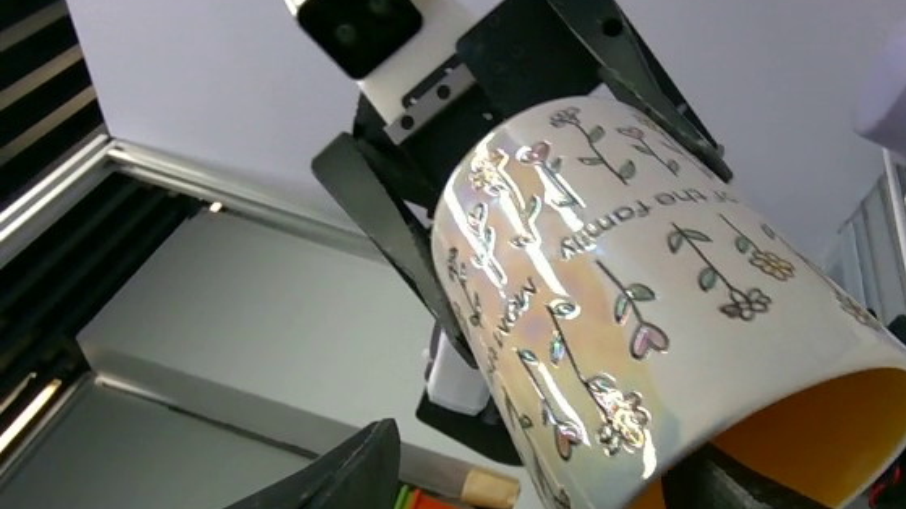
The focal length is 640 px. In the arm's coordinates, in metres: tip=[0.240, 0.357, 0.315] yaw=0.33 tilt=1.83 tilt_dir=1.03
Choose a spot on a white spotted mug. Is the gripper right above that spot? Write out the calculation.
White spotted mug: pixel (642, 320)
Spot straight below the gripper: (525, 414)
Offset right in the image ~ 0.027 m
Offset up in the image ~ -0.025 m (measured in the arm's xy plane; from this camera angle, the point appears above the landing spot)
Image right, in the arm's axes = (cos(yaw), sin(yaw)) = (cos(0.33), sin(0.33)) = (0.946, 0.324)
Image up, in the arm's axes = (-sin(yaw), cos(yaw)) = (-0.324, 0.946)
Move = offset right * image right + offset up * image up = 0.027 * (0.946, 0.324) + (-0.025) * (-0.324, 0.946) = (0.034, -0.015) m
Target = tip + move = (0.240, 0.357) + (0.034, -0.015) = (0.274, 0.342) m
Distance to move = sqrt(0.034**2 + (-0.015)**2) = 0.037 m
Lined up (within 0.02 m)? 0.037 >= 0.02, so no
